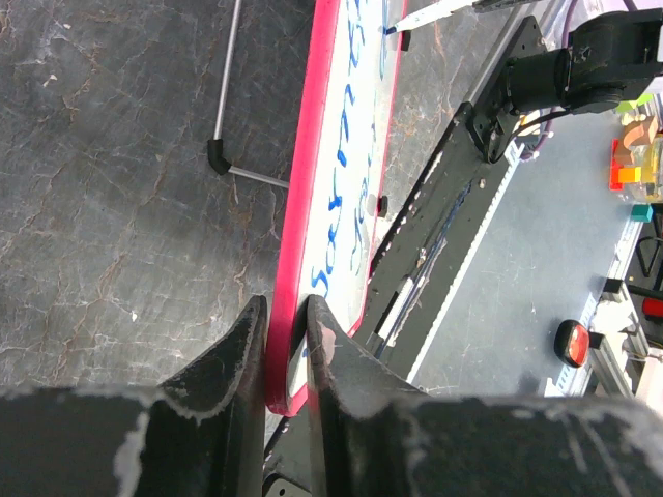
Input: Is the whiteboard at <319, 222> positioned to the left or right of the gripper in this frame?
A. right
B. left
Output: A.
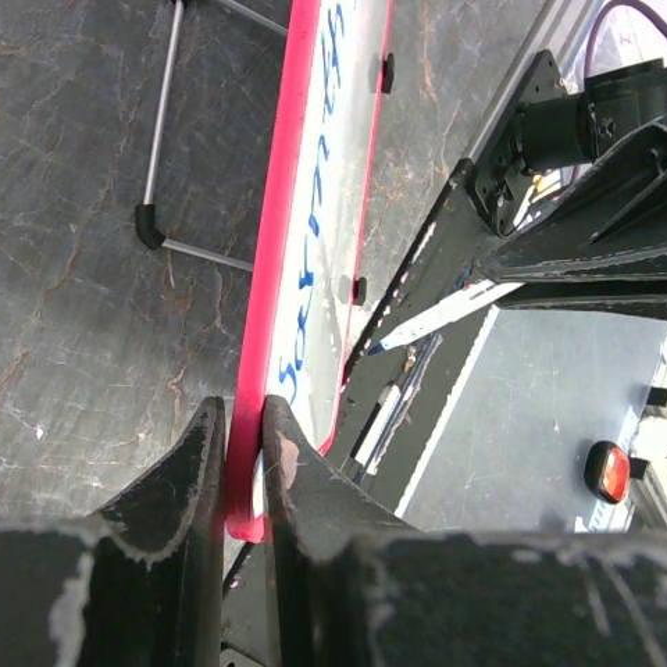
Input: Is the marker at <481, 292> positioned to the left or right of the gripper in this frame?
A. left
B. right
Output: B.
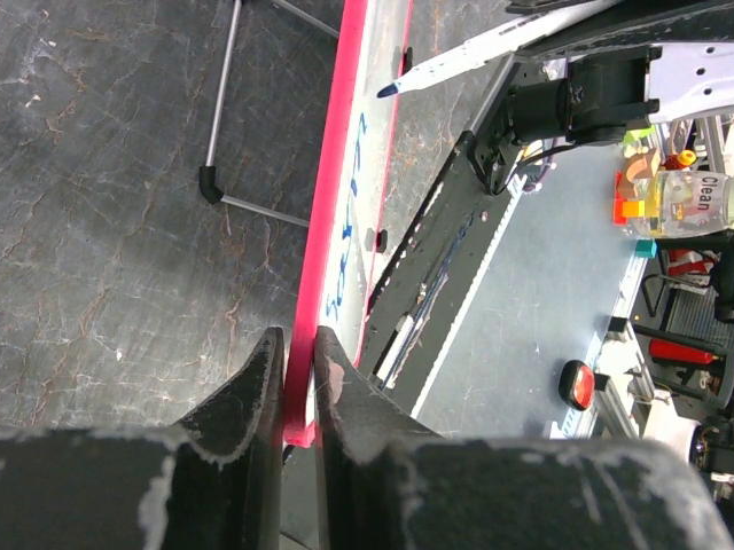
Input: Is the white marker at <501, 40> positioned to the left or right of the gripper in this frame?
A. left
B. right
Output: B.
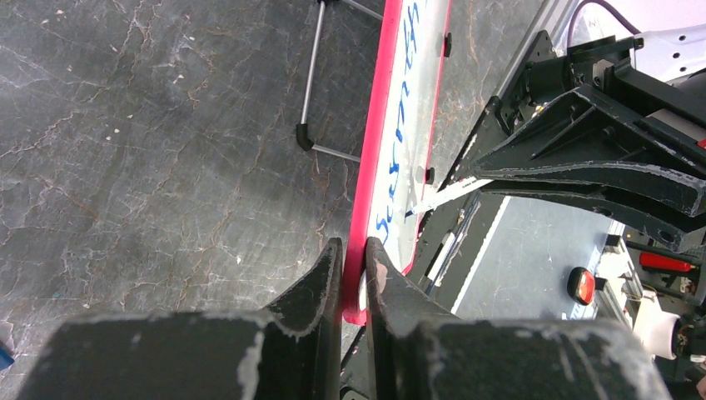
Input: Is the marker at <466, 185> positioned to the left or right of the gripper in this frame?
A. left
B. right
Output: B.
